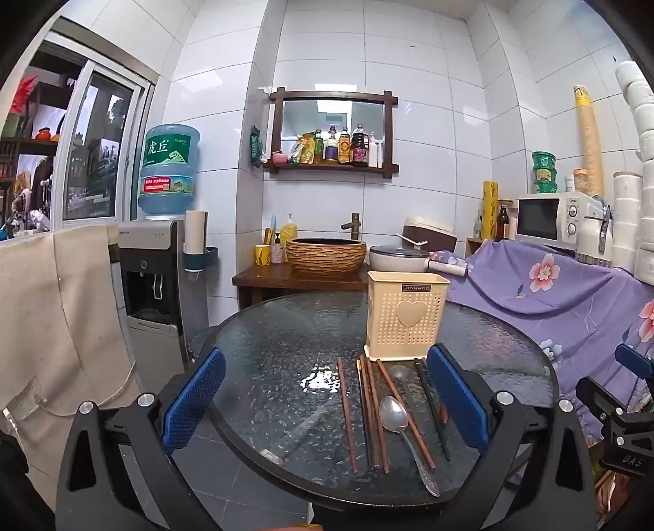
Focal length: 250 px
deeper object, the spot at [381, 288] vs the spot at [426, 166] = spot at [426, 166]
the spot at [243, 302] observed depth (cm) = 114.6
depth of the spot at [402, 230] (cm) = 143.7
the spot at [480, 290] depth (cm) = 89.0
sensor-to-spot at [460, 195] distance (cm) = 137.4
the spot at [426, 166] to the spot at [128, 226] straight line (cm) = 160.1
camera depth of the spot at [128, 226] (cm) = 76.9
